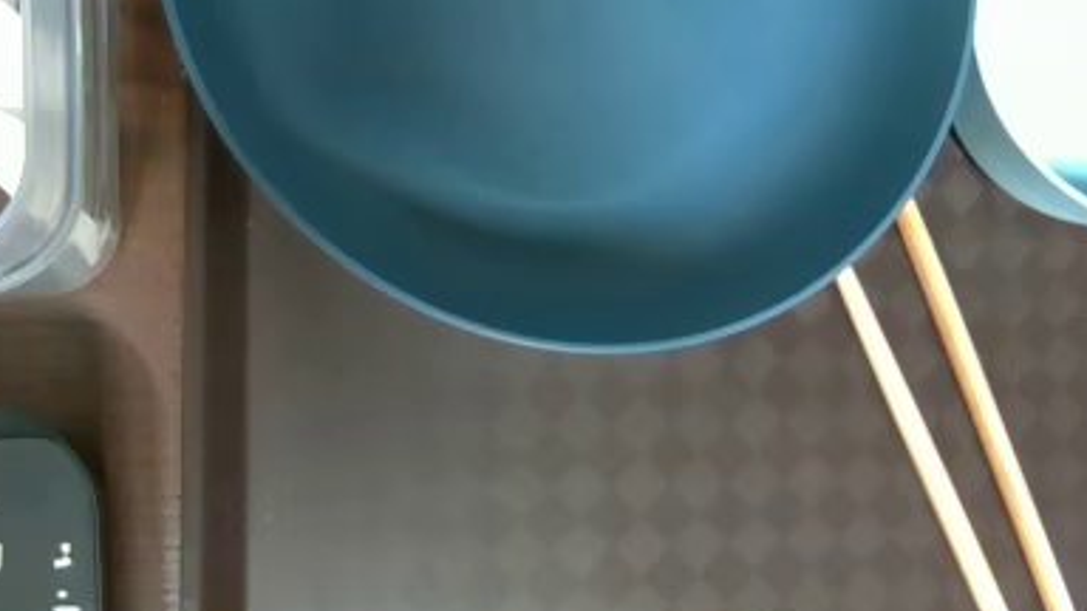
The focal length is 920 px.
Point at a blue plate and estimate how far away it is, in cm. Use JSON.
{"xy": [576, 60], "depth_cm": 26.3}
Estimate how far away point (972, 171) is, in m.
0.286
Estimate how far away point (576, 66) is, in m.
0.263
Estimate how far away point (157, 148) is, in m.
0.242
